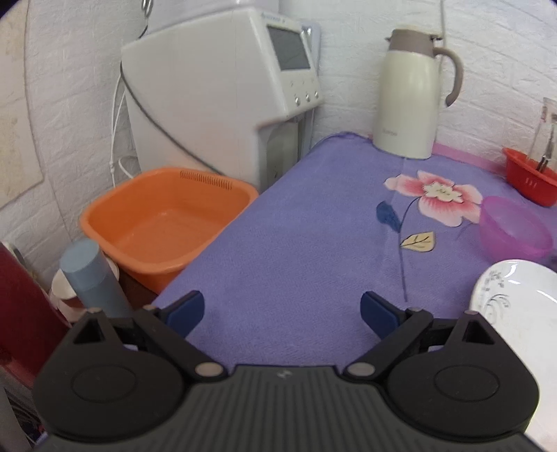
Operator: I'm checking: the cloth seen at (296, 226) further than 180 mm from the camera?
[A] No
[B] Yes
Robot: [B]
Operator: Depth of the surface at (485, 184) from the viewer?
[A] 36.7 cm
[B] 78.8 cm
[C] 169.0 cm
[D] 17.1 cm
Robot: [A]
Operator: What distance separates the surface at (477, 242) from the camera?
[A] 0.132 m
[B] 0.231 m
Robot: [B]
